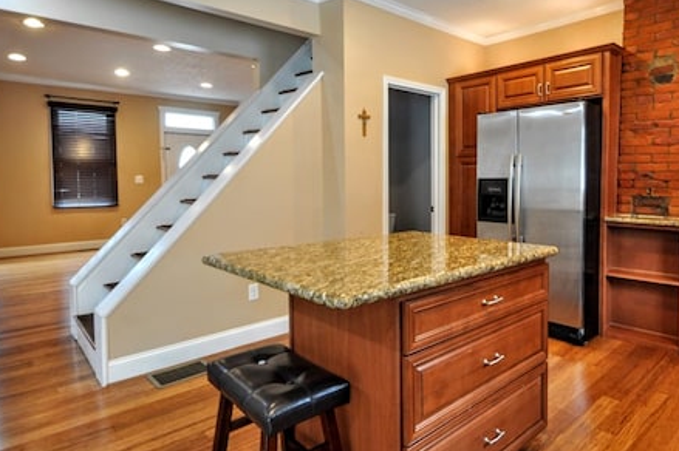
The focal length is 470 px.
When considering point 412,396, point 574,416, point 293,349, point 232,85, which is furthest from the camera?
point 232,85

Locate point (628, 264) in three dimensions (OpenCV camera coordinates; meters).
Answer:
(2.18, 0.30, 3.28)

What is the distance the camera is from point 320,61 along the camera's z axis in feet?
12.8

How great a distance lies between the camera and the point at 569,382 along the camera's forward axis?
8.90 ft

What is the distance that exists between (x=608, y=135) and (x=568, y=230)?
0.80 metres

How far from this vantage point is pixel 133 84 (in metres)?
7.67

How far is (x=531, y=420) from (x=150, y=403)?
205cm

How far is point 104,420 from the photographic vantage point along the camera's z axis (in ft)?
8.75

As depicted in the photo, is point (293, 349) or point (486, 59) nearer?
point (293, 349)

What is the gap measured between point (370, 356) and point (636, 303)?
2.75 metres

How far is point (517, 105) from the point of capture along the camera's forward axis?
12.6 ft

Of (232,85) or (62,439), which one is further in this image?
(232,85)

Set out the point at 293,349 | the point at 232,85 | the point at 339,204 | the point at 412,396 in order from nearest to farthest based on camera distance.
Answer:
the point at 412,396 → the point at 293,349 → the point at 339,204 → the point at 232,85

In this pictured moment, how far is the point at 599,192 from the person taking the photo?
328cm

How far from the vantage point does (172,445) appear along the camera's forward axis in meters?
2.39

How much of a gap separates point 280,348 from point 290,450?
380mm

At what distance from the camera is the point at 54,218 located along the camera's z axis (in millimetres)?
7970

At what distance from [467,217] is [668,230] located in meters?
1.73

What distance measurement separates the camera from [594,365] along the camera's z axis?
9.60 feet

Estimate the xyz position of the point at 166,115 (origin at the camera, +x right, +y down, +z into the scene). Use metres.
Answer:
(-3.02, -1.98, 8.65)

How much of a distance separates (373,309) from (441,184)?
3213 mm

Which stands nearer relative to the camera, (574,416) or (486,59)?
(574,416)

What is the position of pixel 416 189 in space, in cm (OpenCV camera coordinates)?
(90, -42, 524)
